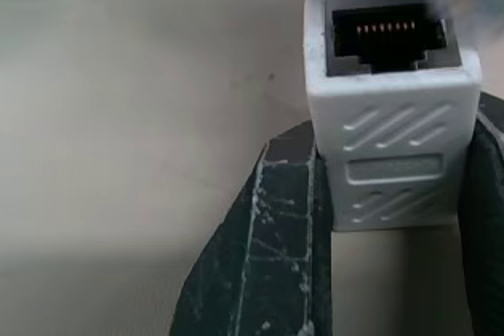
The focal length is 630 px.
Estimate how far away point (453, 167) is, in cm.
8.5
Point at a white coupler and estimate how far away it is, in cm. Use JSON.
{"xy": [391, 104], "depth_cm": 7.6}
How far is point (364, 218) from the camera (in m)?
0.091
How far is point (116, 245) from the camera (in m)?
0.094
